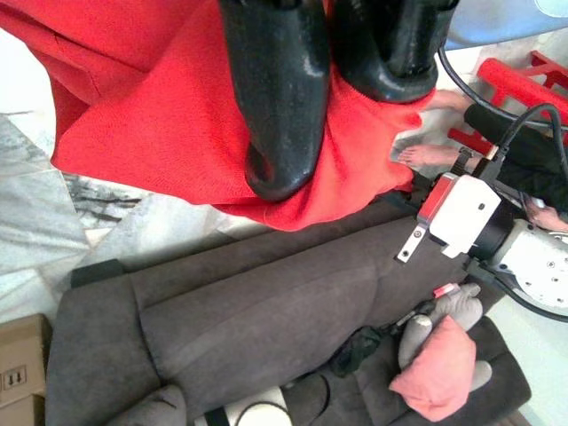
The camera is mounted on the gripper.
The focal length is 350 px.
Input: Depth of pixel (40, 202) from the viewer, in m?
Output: Somewhere near 0.816 m.
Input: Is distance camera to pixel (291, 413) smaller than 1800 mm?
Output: Yes.
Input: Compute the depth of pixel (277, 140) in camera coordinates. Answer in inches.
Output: Estimated at 2.5 in.
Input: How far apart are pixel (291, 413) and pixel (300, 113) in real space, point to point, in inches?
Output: Just about 49.8 in.
